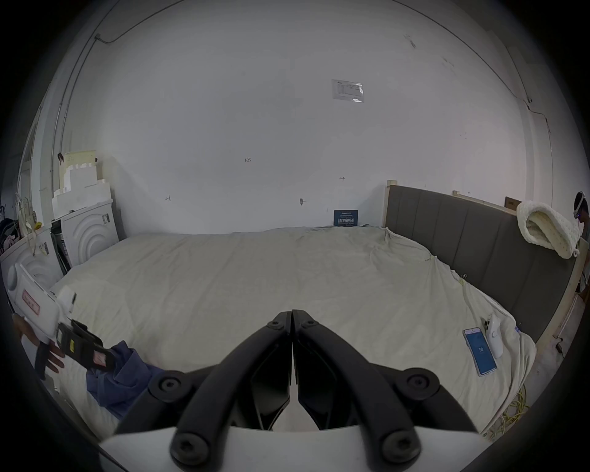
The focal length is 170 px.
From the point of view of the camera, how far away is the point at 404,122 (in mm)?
958

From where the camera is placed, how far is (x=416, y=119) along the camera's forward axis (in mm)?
943

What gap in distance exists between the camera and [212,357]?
29.2cm

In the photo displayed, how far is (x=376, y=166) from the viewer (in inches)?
42.32

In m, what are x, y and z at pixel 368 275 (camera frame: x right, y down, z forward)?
(0.260, 0.139, 0.575)

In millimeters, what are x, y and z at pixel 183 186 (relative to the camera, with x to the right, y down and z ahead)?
(-788, -352, 1041)

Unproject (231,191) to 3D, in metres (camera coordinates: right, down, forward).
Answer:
(-0.422, -0.298, 1.081)

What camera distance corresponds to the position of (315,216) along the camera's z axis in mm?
1173

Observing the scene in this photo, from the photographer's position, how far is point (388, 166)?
1.075 metres

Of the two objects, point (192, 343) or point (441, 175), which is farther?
point (441, 175)

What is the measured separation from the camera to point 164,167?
97.6 centimetres

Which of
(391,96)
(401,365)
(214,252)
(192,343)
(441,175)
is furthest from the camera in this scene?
(441,175)

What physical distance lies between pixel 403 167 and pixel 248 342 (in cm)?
142.3

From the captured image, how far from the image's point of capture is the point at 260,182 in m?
1.076

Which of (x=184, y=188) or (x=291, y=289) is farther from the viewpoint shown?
(x=184, y=188)

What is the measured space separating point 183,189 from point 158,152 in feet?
1.245

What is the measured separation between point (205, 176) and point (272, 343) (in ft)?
3.997

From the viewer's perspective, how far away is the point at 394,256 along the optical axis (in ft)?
2.241

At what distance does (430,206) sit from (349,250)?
453mm

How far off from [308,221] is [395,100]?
1.155 meters

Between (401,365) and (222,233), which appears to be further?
(222,233)

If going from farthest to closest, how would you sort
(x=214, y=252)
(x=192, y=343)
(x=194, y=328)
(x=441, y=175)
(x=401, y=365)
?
1. (x=441, y=175)
2. (x=214, y=252)
3. (x=194, y=328)
4. (x=192, y=343)
5. (x=401, y=365)

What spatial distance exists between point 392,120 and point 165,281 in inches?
63.97
